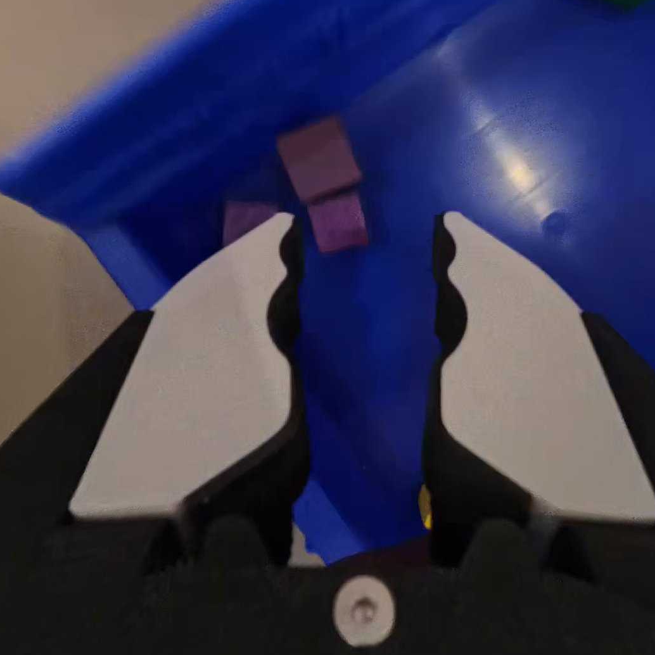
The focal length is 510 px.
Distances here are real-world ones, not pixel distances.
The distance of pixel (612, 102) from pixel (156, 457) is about 22.2 centimetres.
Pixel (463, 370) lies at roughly 8.1 centimetres from the camera.
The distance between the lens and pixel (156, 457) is 7.3 centimetres.
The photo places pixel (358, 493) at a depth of 22.0 centimetres.
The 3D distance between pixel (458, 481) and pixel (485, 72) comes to 18.5 centimetres.
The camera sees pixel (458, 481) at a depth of 7.3 centimetres.
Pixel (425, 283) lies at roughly 22.0 centimetres from the camera.
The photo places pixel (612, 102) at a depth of 19.7 centimetres.
